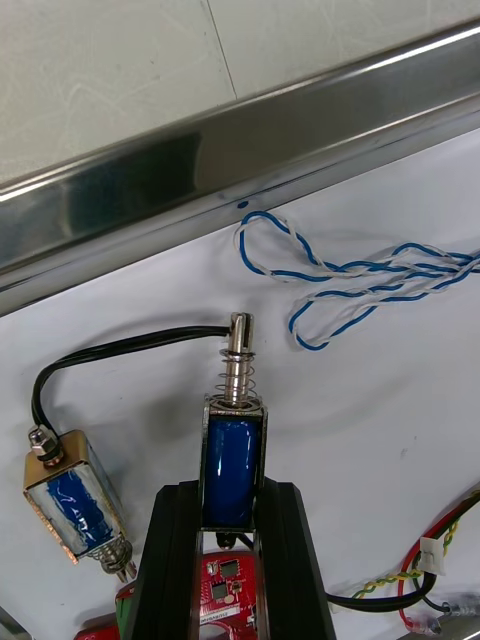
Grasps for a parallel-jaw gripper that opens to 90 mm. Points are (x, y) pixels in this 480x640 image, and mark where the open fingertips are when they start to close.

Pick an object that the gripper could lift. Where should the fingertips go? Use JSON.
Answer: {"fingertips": [[20, 524], [153, 469]]}

